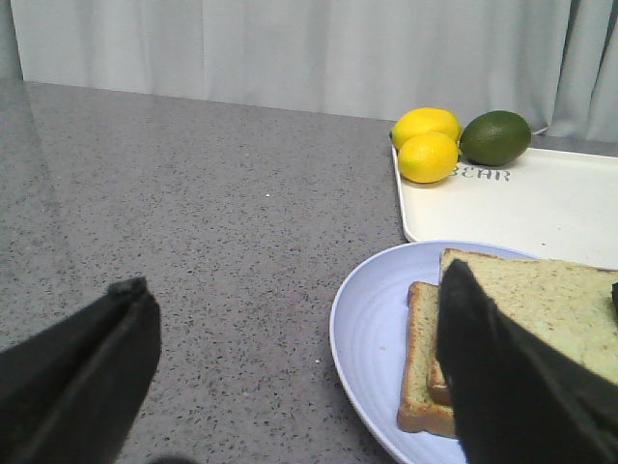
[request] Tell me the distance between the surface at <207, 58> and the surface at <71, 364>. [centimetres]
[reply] 68.8 centimetres
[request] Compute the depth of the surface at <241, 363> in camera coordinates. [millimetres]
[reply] 307 millimetres
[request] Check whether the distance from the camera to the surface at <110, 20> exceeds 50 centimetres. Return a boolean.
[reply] true
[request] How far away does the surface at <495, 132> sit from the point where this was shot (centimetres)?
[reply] 56.2 centimetres
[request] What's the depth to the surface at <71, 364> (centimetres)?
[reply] 7.3 centimetres
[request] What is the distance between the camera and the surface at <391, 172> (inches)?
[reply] 22.3 inches
